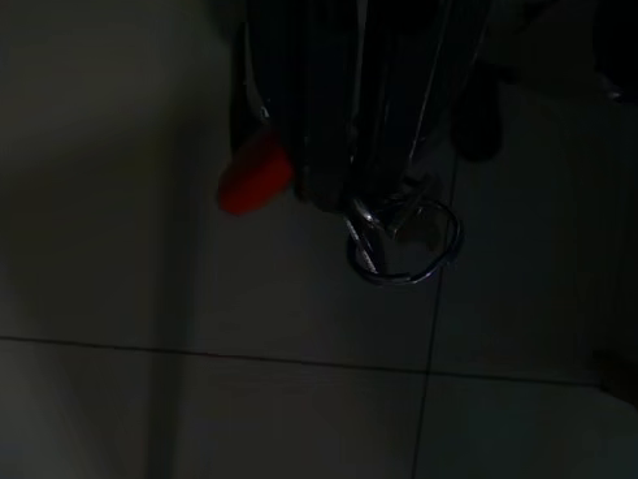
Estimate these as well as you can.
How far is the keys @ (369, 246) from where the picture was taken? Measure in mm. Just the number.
93
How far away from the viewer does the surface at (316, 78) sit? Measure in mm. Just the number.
70
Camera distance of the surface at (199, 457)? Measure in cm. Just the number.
67.4
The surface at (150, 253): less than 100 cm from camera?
yep
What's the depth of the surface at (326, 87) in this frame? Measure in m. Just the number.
0.071
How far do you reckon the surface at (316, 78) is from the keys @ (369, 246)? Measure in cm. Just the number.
3.4
